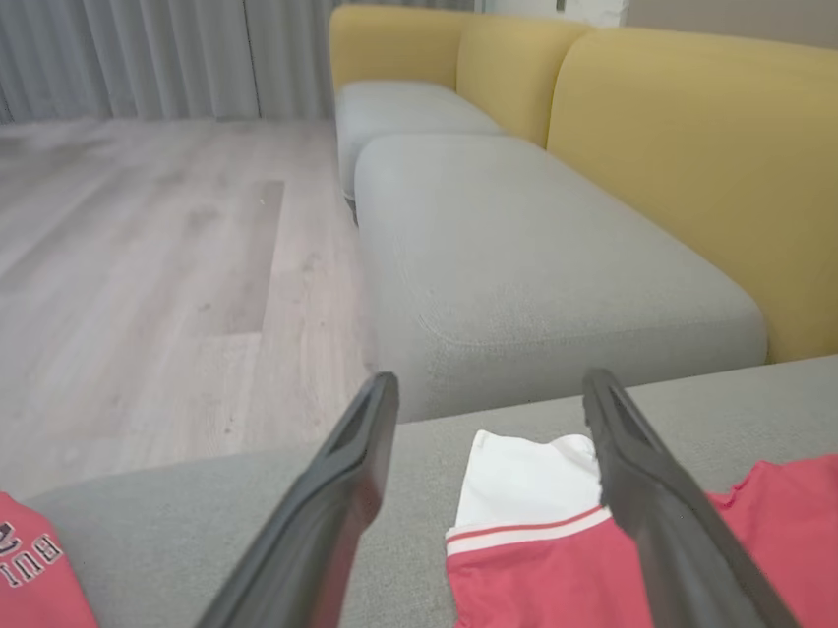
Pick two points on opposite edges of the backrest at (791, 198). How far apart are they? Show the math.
Real size ≈ 49.6 cm
Endpoints: (769, 345), (814, 49)
Size in the image = √((814 - 769)² + (345 - 49)²) = 299 px
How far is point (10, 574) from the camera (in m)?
0.269
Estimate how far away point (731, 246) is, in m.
0.849
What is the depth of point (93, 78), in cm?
283.3
